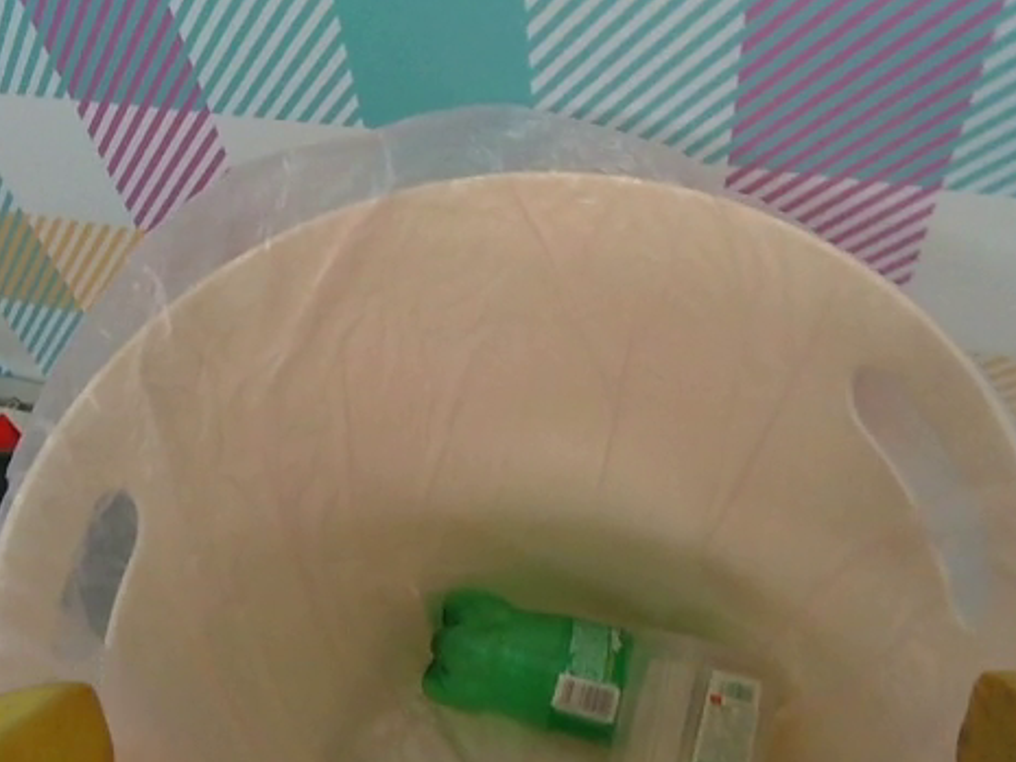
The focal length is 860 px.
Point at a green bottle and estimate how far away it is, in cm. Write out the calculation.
Position in the image: (545, 671)
Endpoints: (432, 641), (623, 686)
Size in pixels = √((623 - 432)² + (686 - 641)²) = 196 px
Actual size ≈ 10.1 cm
Depth = focal length × actual size / size in pixels = 860 × 10.1 / 196 = 44.3 cm
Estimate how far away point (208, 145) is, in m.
0.455
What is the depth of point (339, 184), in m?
0.290
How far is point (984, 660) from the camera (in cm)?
20.9
